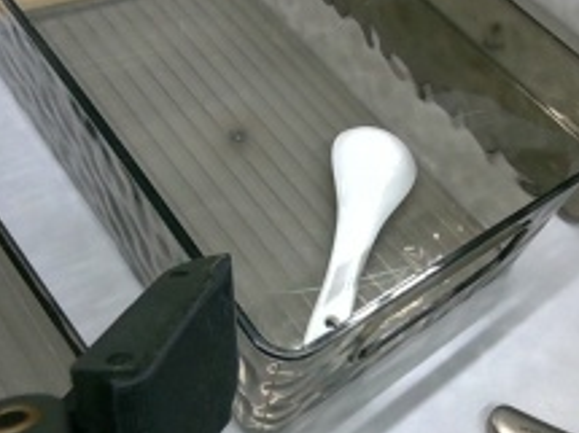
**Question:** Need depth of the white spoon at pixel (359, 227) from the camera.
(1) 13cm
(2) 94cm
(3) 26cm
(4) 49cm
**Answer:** (3) 26cm

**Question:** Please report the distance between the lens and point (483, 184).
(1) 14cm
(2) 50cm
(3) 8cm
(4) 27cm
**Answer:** (4) 27cm

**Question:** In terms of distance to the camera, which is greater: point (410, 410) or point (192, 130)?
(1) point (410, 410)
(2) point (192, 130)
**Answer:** (2) point (192, 130)

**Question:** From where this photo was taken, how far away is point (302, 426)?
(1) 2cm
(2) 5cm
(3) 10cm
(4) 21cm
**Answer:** (4) 21cm

